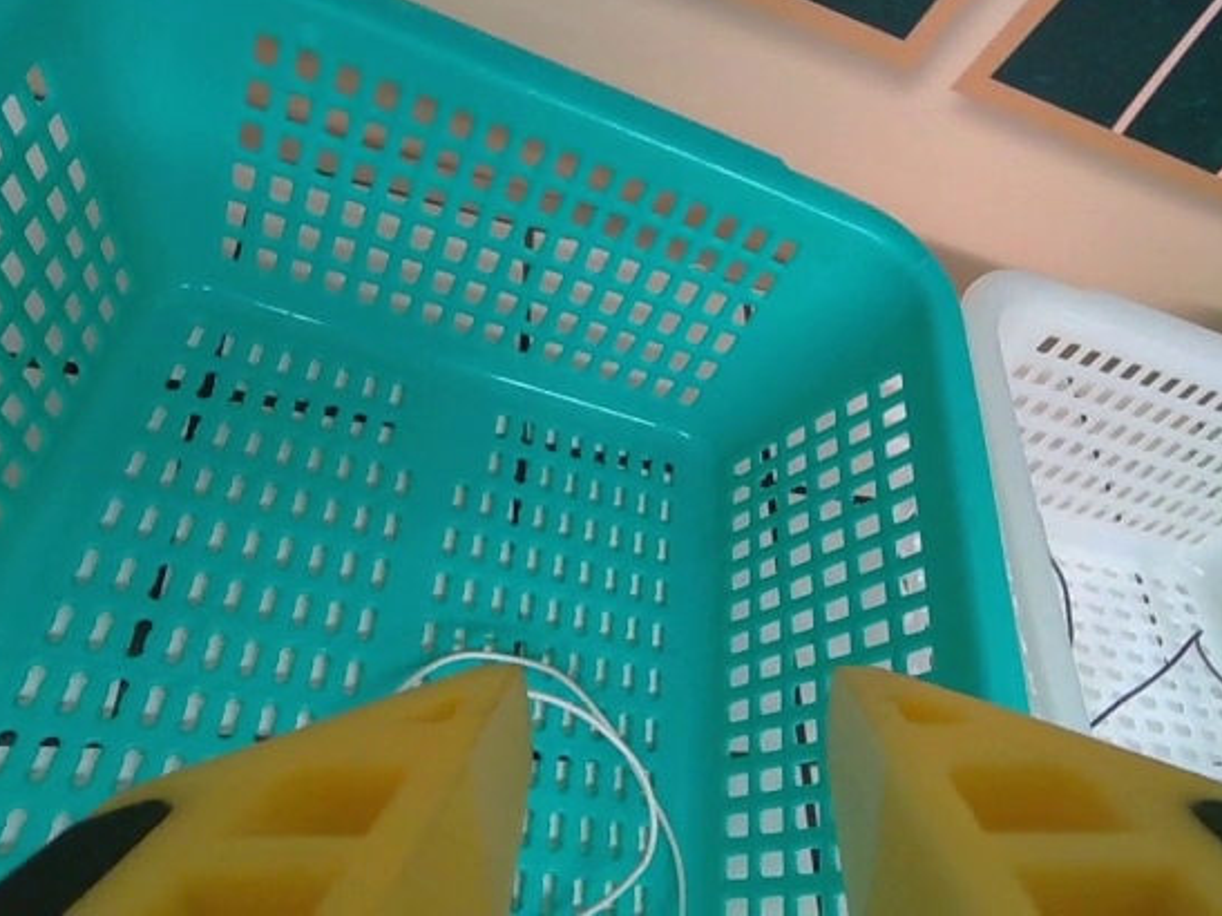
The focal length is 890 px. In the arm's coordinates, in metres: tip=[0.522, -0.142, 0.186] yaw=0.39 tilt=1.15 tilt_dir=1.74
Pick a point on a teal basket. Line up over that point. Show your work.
Teal basket: at (385, 347)
Going straight down, the gripper lands at: (367, 886)
Offset right in the picture ≈ -0.026 m, after correcting for the viewing angle (in raw pixels, the point is right of the landing spot)
Offset up in the picture ≈ 0.157 m
Picture right, in the arm's axes = (cos(yaw), sin(yaw)) = (cos(0.39), sin(0.39)) = (0.925, 0.380)
Picture up, in the arm's axes = (-sin(yaw), cos(yaw)) = (-0.380, 0.925)
Move = offset right × picture right + offset up × picture up = -0.026 × (0.925, 0.380) + 0.157 × (-0.380, 0.925) = (-0.084, 0.135) m
Target = tip + move = (0.522, -0.142) + (-0.084, 0.135) = (0.438, -0.007) m
Distance to move = √((-0.084)² + 0.135²) = 0.159 m
Lined up to begin with (within 0.02 m)? 0.159 ≥ 0.02, so no
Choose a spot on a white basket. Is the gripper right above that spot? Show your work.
White basket: at (1209, 481)
Going straight down, the gripper lands at: (367, 886)
Offset right in the picture ≈ 0.319 m
Offset up in the picture ≈ 0.168 m
Picture right, in the arm's axes = (cos(yaw), sin(yaw)) = (cos(0.39), sin(0.39)) = (0.925, 0.380)
Picture up, in the arm's axes = (-sin(yaw), cos(yaw)) = (-0.380, 0.925)
Move = offset right × picture right + offset up × picture up = 0.319 × (0.925, 0.380) + 0.168 × (-0.380, 0.925) = (0.231, 0.277) m
Target = tip + move = (0.522, -0.142) + (0.231, 0.277) = (0.753, 0.135) m
Distance to move = √(0.231² + 0.277²) = 0.361 m
Lined up (within 0.02 m)? 0.361 ≥ 0.02, so no
